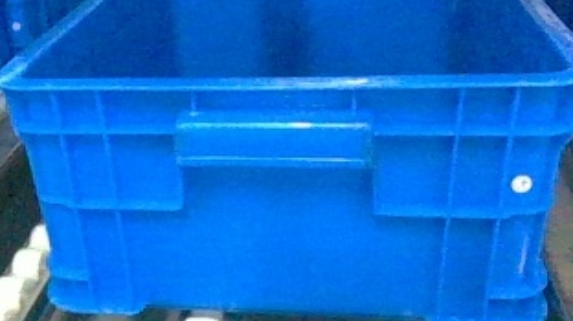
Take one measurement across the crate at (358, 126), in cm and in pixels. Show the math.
Physical size ≈ 29.9 cm
Edge pixels: (10, 108), (569, 137)
Size in the image = √((569 - 10)² + (137 - 108)²) = 560 px
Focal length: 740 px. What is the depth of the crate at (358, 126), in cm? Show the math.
Depth = focal length × physical size / size in the image = 740 × 29.9 / 560 = 39.5 cm
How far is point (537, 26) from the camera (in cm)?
43.5
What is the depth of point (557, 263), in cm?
46.6
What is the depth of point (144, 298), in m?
0.477
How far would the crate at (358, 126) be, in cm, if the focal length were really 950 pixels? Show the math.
Depth = focal length × physical size / size in the image = 950 × 29.9 / 560 = 50.7 cm
